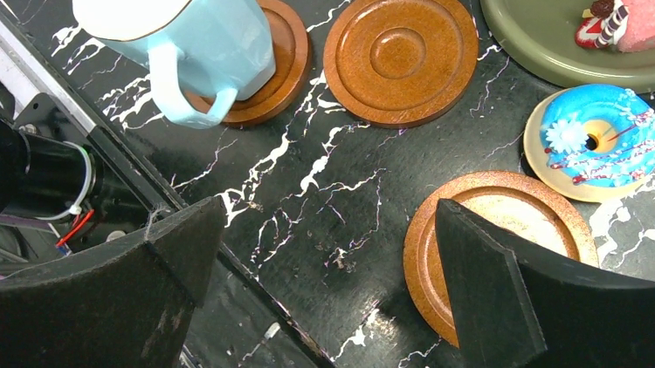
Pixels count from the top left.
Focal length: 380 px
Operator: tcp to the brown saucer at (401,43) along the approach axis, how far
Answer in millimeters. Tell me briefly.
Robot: Estimated 159mm.
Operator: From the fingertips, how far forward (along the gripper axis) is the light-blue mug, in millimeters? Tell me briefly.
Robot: About 98mm.
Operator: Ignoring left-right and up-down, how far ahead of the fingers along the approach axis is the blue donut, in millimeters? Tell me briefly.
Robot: Roughly 73mm ahead of the tips.
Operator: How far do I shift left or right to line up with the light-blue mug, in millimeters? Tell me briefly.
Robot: Just about 80mm to the left.
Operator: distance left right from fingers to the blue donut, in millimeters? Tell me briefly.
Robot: Best guess: 152mm to the right.
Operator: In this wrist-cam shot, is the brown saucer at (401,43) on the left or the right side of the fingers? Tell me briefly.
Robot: Easy: right.
